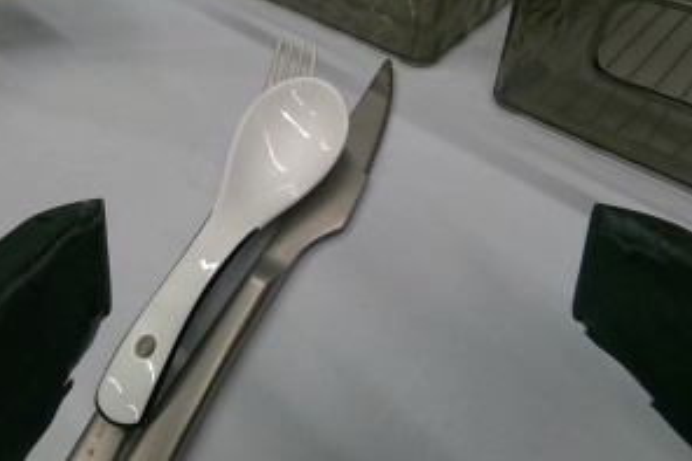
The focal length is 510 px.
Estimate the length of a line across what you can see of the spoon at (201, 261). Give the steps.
Actual size: about 13.3 cm
Opposite edges: (98, 406), (328, 84)
Size in pixels = sqrt((328 - 98)^2 + (406 - 84)^2) = 396 px
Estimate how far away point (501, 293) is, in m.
0.16
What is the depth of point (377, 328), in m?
0.15
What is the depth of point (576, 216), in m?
0.17
